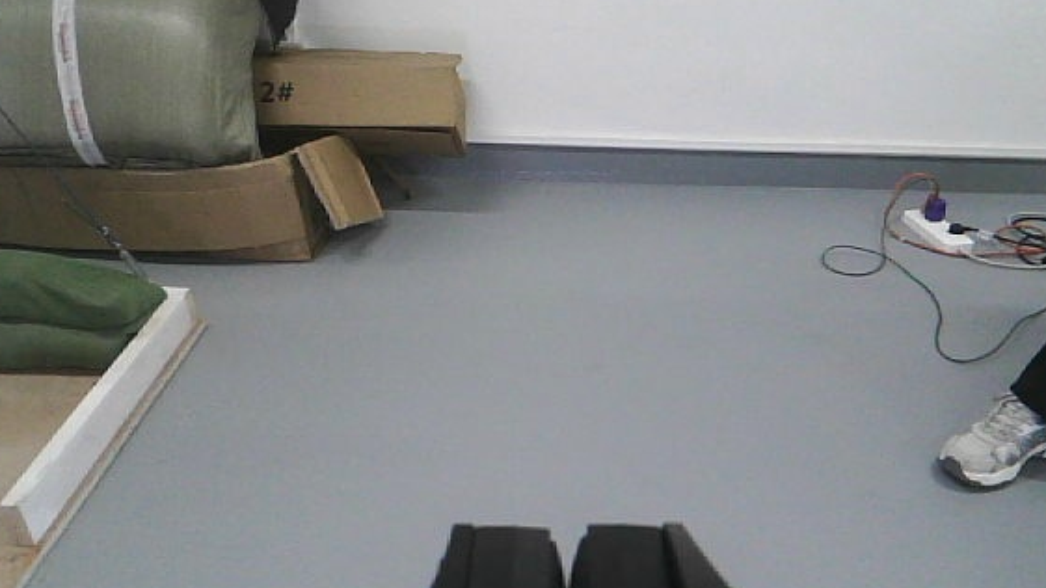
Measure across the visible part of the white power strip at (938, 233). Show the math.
Physical span ≈ 19.8 cm
Edge pixels: (903, 216), (970, 249)
Apparent span = √((970 - 903)² + (249 - 216)²) = 75 px
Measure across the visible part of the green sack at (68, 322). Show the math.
Physical span ≈ 20.5 cm
Edge pixels: (68, 259), (68, 369)
Apparent span = 369 - 259 = 110 px
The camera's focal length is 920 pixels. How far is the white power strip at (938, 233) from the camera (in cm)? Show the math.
Depth = focal length × physical span / apparent span = 920 × 19.8 / 75 = 242.9 cm
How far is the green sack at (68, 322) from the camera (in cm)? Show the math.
Depth = focal length × physical span / apparent span = 920 × 20.5 / 110 = 171.5 cm
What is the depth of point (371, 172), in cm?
254.9
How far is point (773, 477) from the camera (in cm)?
156.3
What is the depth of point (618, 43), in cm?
244.4
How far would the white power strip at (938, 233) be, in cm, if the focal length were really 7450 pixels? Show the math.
Depth = focal length × physical span / apparent span = 7450 × 19.8 / 75 = 1966.8 cm
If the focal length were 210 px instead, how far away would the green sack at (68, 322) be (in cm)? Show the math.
Depth = focal length × physical span / apparent span = 210 × 20.5 / 110 = 39.1 cm
